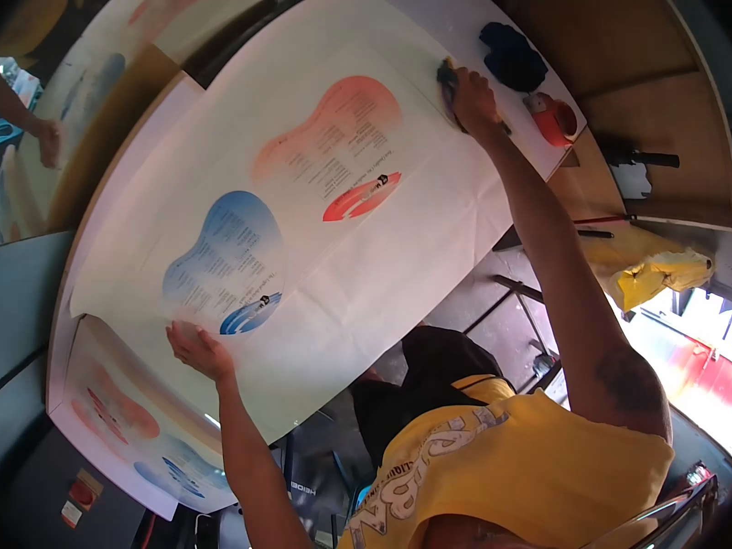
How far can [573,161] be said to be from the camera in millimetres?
705

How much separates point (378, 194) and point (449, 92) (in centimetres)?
25.4

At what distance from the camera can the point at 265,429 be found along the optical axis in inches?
22.78

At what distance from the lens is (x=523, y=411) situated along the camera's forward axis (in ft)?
0.72

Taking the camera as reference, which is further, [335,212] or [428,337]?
[428,337]

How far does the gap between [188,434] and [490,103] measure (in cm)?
101.4

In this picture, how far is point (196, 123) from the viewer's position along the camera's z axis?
35.8cm

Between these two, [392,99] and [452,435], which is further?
[392,99]

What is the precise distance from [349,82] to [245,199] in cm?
28.7

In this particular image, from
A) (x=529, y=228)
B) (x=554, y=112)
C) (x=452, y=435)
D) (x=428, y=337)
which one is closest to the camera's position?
(x=452, y=435)

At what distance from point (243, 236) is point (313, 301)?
0.18 metres

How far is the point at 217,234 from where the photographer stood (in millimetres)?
462

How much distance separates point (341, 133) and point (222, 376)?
0.51 m

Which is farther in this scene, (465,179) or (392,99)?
(465,179)

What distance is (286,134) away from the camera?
434 millimetres

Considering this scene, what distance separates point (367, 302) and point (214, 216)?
331 millimetres

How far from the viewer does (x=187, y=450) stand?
523mm

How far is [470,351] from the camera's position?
1.946 feet

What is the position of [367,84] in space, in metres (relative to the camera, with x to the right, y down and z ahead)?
(0.004, -0.350, 0.432)

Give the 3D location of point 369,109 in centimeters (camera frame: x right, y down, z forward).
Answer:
(0.8, -29.7, 44.4)

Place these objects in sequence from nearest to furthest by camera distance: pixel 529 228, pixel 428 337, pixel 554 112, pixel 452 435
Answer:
pixel 452 435 → pixel 529 228 → pixel 554 112 → pixel 428 337

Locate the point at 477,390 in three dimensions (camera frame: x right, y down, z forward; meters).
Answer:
(0.230, 0.238, 0.510)

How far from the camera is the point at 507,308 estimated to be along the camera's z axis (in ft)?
4.80
